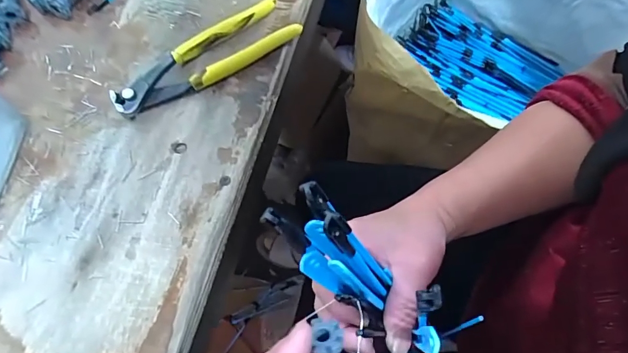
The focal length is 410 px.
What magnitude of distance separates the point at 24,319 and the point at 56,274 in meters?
0.033

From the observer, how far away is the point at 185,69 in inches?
14.77

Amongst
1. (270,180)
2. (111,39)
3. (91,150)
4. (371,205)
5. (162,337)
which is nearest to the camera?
(162,337)

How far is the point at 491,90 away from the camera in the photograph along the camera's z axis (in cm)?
67.3

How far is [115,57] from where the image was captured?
39.1cm

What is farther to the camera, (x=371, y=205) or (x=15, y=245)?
(x=371, y=205)

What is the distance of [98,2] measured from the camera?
428mm

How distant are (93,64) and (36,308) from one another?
0.710 feet

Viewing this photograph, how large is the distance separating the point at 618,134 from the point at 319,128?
2.759 ft

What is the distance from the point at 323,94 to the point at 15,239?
0.761 meters

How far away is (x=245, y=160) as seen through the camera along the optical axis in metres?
0.328

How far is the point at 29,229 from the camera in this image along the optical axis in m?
0.321

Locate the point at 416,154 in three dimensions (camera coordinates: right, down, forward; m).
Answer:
(0.149, -0.032, 0.594)

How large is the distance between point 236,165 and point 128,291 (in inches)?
4.55

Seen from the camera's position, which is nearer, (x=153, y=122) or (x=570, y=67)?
(x=153, y=122)

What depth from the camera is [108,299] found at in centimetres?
28.9

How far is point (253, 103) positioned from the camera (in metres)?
0.349

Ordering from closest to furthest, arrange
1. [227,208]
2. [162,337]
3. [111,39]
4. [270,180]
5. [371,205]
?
[162,337] < [227,208] < [111,39] < [371,205] < [270,180]

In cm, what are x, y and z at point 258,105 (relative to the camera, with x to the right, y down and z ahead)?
(-4.5, -5.8, 34.8)

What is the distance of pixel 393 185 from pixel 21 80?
0.386 m

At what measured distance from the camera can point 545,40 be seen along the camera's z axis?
695 mm

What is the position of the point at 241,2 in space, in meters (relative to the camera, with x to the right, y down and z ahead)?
(-0.069, -0.168, 0.413)

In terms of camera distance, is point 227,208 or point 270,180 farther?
point 270,180
